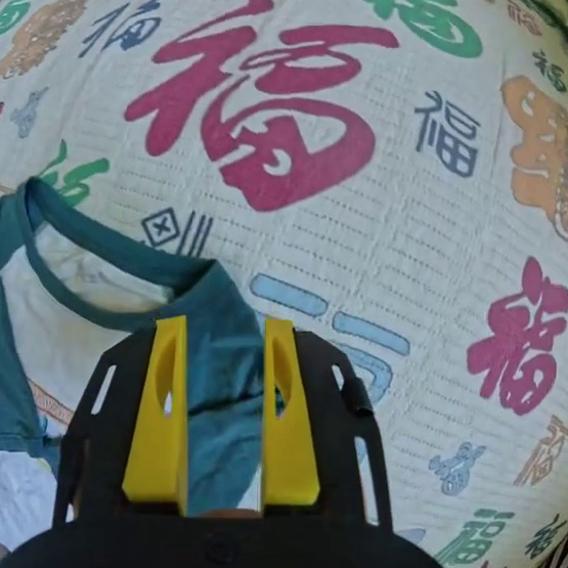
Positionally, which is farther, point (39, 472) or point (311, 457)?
point (39, 472)

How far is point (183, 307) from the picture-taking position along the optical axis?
0.168m

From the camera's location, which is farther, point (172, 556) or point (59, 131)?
point (59, 131)

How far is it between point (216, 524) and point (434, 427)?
0.623 ft

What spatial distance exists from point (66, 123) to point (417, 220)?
0.930ft

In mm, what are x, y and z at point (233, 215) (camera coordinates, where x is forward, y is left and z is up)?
(177, 30, 43)

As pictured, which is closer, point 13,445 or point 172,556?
point 172,556

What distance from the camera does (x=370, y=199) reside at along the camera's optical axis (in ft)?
0.582

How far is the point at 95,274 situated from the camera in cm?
17.9

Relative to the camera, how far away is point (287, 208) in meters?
0.177

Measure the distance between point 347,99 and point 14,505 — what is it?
21.91 inches

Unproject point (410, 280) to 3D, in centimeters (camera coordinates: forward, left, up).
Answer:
(17.7, -8.1, 0.4)

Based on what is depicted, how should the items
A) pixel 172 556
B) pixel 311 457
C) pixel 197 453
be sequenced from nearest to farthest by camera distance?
pixel 172 556, pixel 311 457, pixel 197 453

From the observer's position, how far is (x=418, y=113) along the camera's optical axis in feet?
0.585

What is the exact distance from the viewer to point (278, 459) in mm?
61

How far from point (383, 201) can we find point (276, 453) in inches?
6.35

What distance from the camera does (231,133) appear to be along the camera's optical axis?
0.178 metres

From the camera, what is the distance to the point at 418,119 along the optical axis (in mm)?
178

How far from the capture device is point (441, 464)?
0.580ft

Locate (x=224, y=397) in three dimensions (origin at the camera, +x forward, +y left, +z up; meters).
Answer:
(0.174, 0.037, -0.074)

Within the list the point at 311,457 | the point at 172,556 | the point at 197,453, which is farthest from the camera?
the point at 197,453

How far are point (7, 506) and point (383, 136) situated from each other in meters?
0.580

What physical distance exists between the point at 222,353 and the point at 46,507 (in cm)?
29.7
